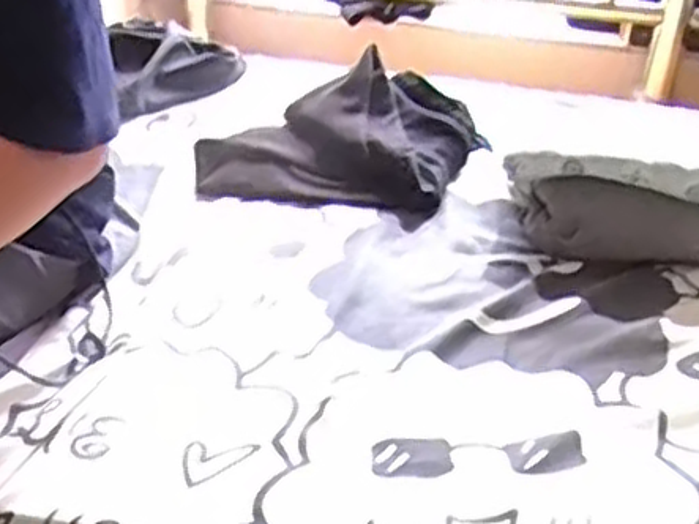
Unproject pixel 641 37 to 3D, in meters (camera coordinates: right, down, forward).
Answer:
(0.639, -0.492, 2.154)

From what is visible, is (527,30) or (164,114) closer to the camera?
(164,114)

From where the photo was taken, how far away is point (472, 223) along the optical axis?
1121 mm

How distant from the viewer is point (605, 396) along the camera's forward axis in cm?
87.6

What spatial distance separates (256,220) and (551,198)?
1.071 ft

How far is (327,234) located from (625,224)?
32.0 centimetres

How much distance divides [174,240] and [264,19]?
1365 millimetres

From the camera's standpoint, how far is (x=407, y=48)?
2.273m

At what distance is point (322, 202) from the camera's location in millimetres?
1140

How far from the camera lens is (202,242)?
1.049m

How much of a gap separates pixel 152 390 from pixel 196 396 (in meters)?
0.039

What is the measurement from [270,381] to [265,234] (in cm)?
24.9

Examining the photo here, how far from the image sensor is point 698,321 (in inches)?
38.84

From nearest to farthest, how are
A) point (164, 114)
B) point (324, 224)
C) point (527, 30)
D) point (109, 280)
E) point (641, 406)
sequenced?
point (641, 406) → point (109, 280) → point (324, 224) → point (164, 114) → point (527, 30)

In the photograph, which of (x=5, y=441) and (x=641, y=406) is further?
(x=641, y=406)

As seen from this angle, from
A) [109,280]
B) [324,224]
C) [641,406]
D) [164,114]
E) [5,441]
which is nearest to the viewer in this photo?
[5,441]

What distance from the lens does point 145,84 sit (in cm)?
134.3

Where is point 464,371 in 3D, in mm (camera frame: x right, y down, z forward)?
(105, 100, 891)

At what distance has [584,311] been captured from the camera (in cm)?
98.0

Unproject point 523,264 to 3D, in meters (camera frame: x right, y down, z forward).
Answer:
(0.186, 0.003, 1.053)

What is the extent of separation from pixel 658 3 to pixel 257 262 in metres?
1.425

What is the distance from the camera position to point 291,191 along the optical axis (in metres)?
1.157

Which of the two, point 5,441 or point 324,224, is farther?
point 324,224
